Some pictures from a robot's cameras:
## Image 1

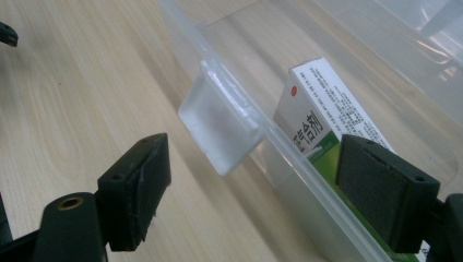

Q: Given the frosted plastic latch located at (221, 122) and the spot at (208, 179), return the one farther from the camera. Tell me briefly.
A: The farther one is the spot at (208, 179).
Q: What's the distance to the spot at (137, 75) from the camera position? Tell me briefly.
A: I'd estimate 27.7 centimetres.
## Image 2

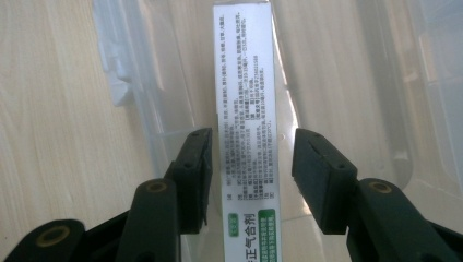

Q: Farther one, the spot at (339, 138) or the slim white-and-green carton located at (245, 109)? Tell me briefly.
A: The spot at (339, 138) is deeper.
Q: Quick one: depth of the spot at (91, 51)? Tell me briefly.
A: 20.8 centimetres.
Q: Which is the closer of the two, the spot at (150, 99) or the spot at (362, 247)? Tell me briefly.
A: The spot at (362, 247) is closer to the camera.
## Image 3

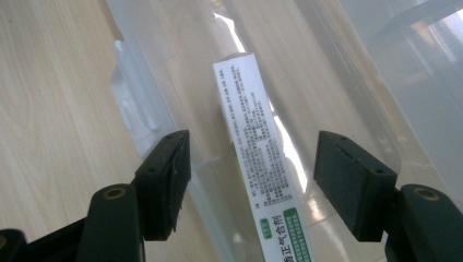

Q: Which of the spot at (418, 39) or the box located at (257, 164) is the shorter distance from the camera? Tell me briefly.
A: Pretty sure it's the box located at (257, 164).
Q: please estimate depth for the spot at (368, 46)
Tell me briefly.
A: Depth: 25.1 centimetres.
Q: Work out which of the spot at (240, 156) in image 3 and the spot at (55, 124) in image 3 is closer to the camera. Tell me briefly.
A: The spot at (240, 156) in image 3 is closest.
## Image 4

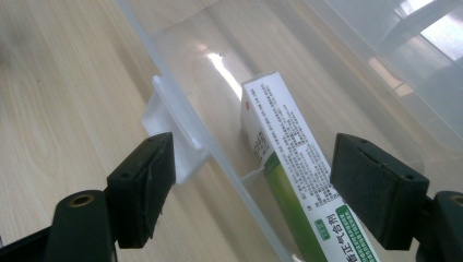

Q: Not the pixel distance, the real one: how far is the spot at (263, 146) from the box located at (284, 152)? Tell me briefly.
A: 2.5 centimetres
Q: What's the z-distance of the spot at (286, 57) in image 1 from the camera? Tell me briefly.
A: 29.0 centimetres, roughly.
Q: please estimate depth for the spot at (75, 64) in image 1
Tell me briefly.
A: Roughly 28.2 centimetres.
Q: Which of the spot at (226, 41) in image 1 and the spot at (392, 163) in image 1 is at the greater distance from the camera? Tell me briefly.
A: The spot at (226, 41) in image 1, I'd say.
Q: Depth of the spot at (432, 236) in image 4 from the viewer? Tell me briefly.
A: 6.2 centimetres from the camera.
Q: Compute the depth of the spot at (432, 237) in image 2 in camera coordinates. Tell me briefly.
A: Maybe 5.1 centimetres.
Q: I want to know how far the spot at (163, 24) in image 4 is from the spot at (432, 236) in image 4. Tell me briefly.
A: I get 31.8 centimetres.
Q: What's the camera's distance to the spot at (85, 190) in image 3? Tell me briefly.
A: Maybe 23.1 centimetres.
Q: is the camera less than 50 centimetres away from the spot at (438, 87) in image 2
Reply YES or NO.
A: YES.
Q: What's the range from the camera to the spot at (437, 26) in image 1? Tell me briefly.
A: Somewhere near 31.6 centimetres.
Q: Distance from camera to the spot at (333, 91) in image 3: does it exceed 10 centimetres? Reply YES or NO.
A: YES.
